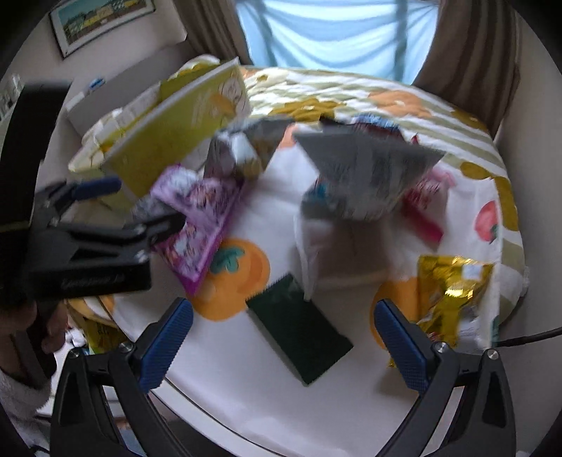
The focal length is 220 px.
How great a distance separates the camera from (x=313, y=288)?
18.7 cm

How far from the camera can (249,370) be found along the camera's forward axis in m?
0.16

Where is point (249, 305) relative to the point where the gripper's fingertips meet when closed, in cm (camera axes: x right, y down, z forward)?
(-3.0, 2.4, 6.3)

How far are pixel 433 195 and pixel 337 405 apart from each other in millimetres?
230

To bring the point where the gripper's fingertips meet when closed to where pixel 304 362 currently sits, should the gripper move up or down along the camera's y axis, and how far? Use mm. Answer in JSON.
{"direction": "down", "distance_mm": 67}

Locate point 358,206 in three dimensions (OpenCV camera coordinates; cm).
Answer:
(5.9, -2.5, 15.6)

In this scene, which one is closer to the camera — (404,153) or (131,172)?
(404,153)

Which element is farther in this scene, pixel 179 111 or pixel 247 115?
pixel 247 115

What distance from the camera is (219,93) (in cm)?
27.5

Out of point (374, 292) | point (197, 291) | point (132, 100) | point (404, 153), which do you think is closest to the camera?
point (404, 153)

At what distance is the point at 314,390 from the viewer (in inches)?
5.77

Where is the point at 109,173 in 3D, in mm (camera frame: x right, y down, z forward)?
(-195, -74, 179)

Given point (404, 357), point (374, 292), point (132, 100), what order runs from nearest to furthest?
point (404, 357) → point (374, 292) → point (132, 100)

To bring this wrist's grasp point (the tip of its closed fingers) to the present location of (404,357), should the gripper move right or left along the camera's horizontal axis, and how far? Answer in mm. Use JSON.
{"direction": "right", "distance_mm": 52}

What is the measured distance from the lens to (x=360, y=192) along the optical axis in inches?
5.81

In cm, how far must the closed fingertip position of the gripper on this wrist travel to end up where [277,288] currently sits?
6.9

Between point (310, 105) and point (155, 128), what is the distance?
69.0 cm

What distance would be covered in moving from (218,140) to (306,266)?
0.17m

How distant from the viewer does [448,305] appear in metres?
0.12

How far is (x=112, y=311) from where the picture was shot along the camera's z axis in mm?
197

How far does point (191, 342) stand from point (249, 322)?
0.209ft

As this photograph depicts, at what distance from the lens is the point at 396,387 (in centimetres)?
13.2

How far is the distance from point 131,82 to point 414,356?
5.359 feet

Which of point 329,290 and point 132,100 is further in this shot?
point 132,100

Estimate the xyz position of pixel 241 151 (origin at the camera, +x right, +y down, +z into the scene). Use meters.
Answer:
(-0.044, -0.097, 0.223)

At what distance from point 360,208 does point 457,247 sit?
0.467 feet

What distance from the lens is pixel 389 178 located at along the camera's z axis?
0.13m
